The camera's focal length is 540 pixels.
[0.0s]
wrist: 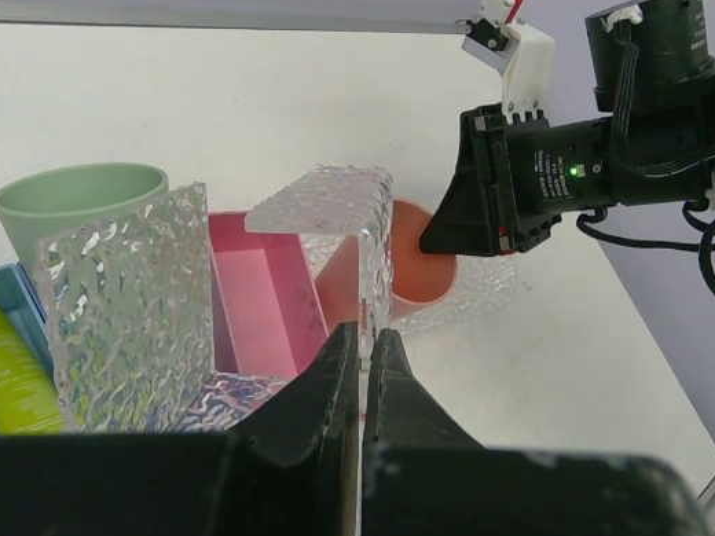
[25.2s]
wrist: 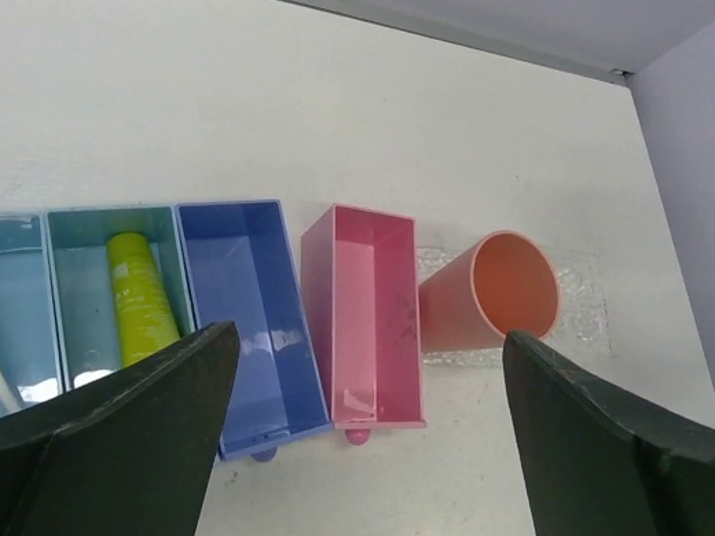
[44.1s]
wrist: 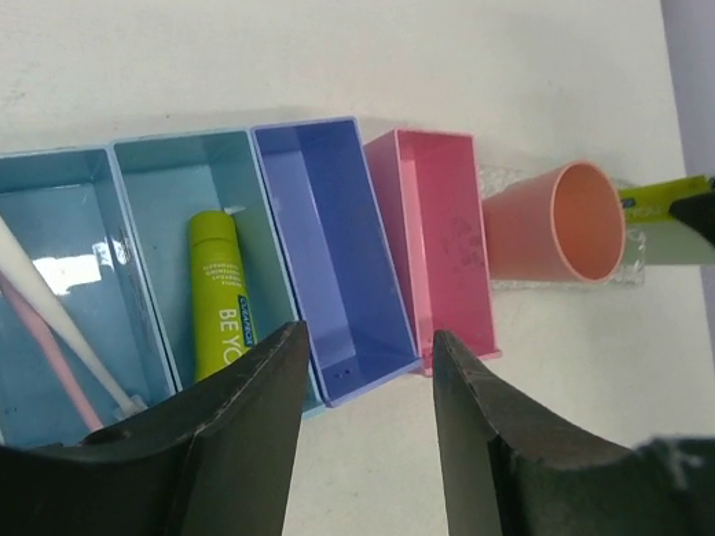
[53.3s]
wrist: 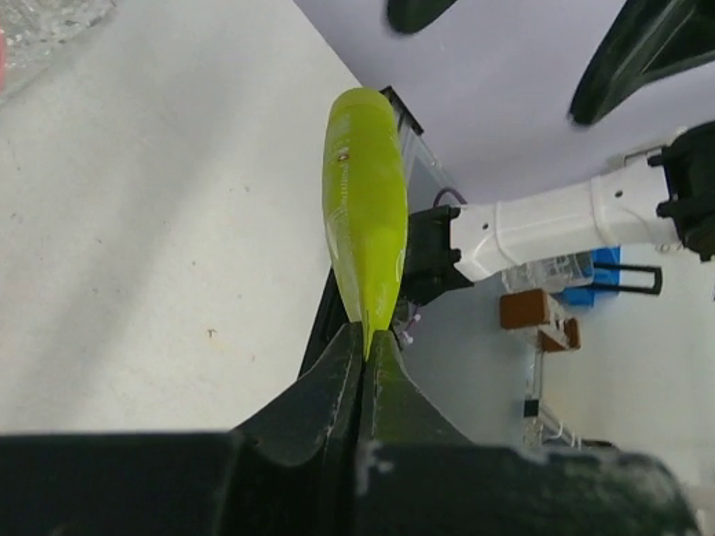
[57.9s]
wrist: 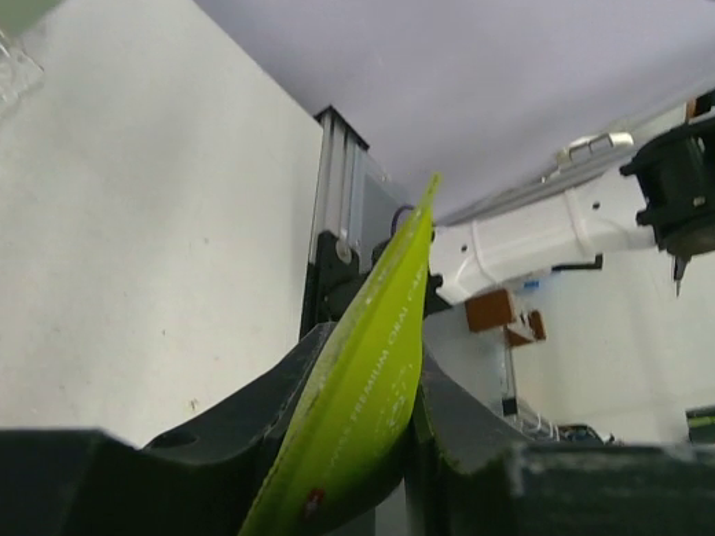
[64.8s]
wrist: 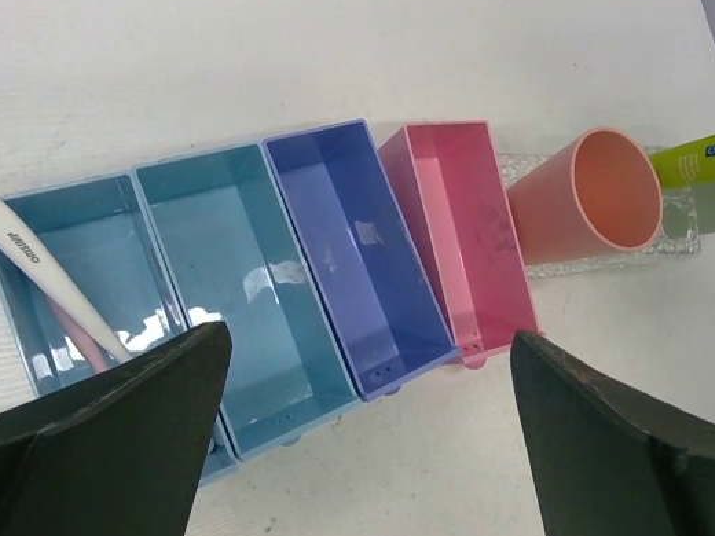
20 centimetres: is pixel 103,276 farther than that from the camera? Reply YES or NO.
YES

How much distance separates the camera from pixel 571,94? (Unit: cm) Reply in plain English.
Depth: 54.7 centimetres.

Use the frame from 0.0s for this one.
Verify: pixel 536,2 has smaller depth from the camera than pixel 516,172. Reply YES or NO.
NO

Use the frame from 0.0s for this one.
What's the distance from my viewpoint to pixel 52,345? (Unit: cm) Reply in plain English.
Close to 13.7 centimetres.

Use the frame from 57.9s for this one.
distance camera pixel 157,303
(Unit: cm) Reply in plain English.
Looks like 43.4 centimetres.

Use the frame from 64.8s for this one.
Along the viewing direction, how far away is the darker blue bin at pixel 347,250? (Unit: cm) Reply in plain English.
It's 40.9 centimetres away.

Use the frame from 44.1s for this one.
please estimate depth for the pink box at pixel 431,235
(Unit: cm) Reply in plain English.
Roughly 44.4 centimetres from the viewpoint.

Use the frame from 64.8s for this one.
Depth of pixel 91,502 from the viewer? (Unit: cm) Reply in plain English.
Its depth is about 8.4 centimetres.

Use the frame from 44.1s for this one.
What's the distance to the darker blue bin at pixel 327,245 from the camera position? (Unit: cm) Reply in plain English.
I'd say 40.4 centimetres.

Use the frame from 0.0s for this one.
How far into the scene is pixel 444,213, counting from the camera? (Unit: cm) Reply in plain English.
Its depth is about 39.4 centimetres.

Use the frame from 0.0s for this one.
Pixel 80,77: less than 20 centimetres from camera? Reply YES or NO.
NO

